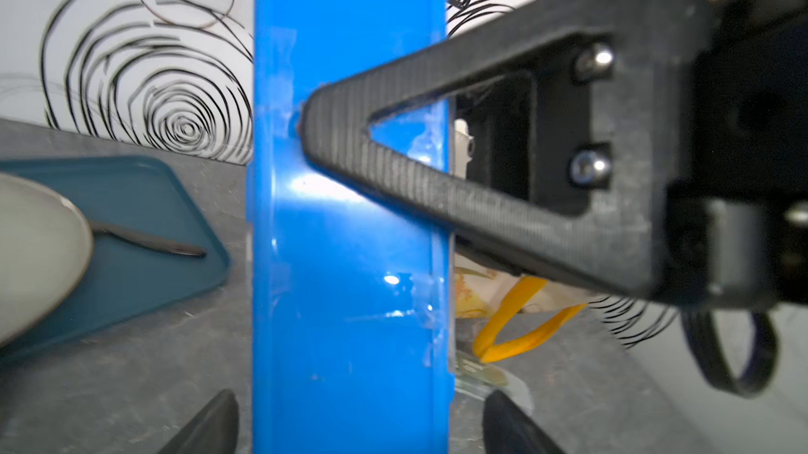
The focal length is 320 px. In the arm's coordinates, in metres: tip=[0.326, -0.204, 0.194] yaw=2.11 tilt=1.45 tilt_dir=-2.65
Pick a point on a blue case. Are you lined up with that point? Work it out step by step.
Blue case: pixel (348, 277)
Going straight down, the gripper lands at: (363, 399)
Error right in the picture ≈ -0.019 m
Error up in the picture ≈ 0.005 m
Picture right, in the arm's axes = (cos(yaw), sin(yaw)) = (cos(2.11), sin(2.11)) = (-0.513, 0.858)
Picture up, in the arm's axes = (-sin(yaw), cos(yaw)) = (-0.858, -0.513)
Move = error right × picture right + error up × picture up = -0.019 × (-0.513, 0.858) + 0.005 × (-0.858, -0.513) = (0.005, -0.019) m
Goal = tip + move = (0.326, -0.204) + (0.005, -0.019) = (0.331, -0.223) m
Distance to move = √(0.005² + (-0.019)²) = 0.01965 m
Lined up (within 0.02 m)? 0.01965 < 0.02, so yes
